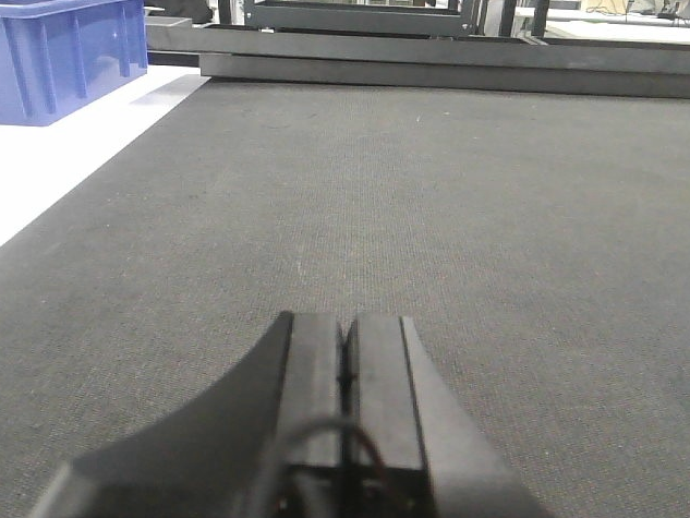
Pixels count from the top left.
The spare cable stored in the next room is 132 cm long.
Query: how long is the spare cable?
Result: 132 cm
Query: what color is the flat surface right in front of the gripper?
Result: Dark grey
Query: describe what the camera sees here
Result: A gripper's closed fingers point out over an empty dark grey work surface, with a blue container at the left and dark metal framing along the back.
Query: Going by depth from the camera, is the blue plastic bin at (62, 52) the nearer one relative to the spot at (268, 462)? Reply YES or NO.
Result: NO
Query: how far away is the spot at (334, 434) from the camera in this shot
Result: Looks like 3.0 in.
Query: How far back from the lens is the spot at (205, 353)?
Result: 12.3 in from the camera.
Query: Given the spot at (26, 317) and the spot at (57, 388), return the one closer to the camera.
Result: I'd say the spot at (57, 388).
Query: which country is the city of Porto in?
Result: Portugal
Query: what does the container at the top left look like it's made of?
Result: Plastic
